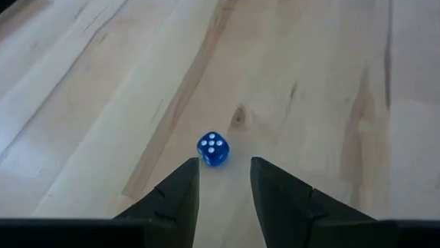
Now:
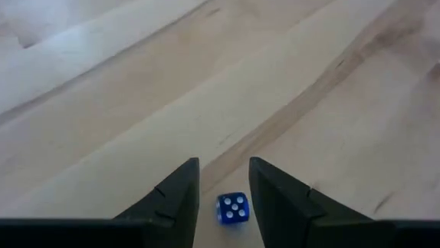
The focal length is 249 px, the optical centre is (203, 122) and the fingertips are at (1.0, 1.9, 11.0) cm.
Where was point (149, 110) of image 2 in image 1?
[85, 128]
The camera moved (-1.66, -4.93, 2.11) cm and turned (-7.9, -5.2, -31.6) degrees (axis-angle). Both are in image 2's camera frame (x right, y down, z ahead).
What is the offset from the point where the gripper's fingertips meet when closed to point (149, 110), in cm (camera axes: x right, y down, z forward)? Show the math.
Match in image 1: (85, 128)
Lens distortion: small
Corrected for the turn = (85, 128) rotated by (7.9, 5.2, 31.6) degrees = (131, 40)
Disparity in y = 40 - 110 = -70 px
Pixels from centre = 40 - 122 = -82 px
Depth = (focal length * move down - pixels from centre * move ahead) / disparity = (249 * (-4.93) - (-82) * 2.11) / (-70) = (-1227.57 - (-173.02)) / (-70) = -1054.55 / (-70) = 15.1 cm
Right of the camera = (x - centre x) * depth / focal length = (149 - 203) * 15.1 / 249 = -3.3 cm
Down from the camera = (y - centre y) * depth / focal length = (110 - 122) * 15.1 / 249 = -0.7 cm
From the fingertips = (right, down, depth) - fingertips = (-3.3, -0.7, 15.1) - (1.0, 1.9, 11.0) = (-4.3, -2.6, 4.1) cm
Would the fingertips close on that exact spot? no
